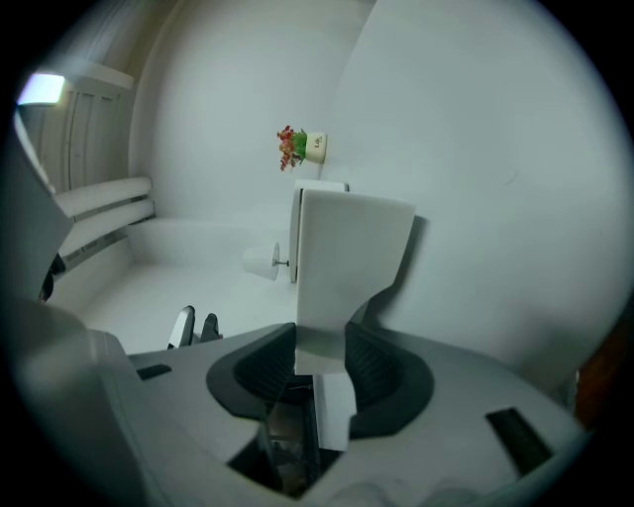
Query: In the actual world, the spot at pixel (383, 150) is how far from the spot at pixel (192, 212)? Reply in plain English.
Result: Close to 155.5 centimetres.
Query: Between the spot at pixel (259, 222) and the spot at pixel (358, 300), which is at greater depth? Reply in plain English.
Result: The spot at pixel (259, 222), it's more distant.
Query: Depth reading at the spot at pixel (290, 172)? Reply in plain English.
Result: That's 104.7 centimetres.
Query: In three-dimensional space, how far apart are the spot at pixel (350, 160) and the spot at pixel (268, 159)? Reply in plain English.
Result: Estimated: 102.9 centimetres.
